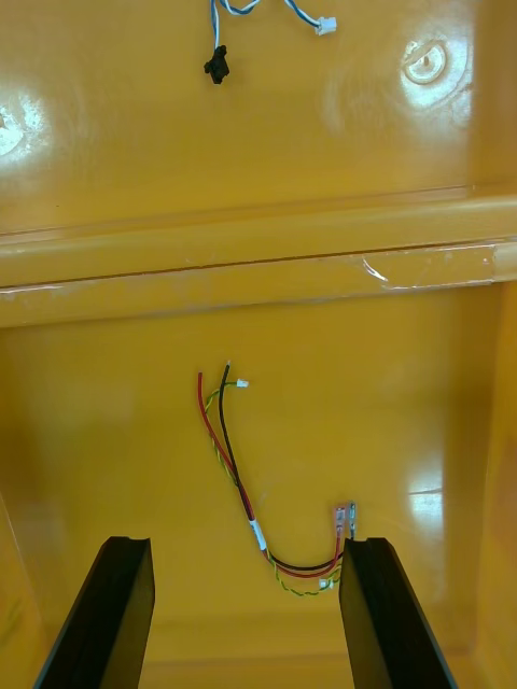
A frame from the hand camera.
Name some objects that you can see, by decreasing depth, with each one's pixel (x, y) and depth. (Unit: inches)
1. red and black wire harness: [306, 572], 11.0 in
2. blue and white cable: [215, 17], 7.3 in
3. blue and white cable: [322, 26], 7.3 in
4. yellow plastic bin: [333, 220], 6.0 in

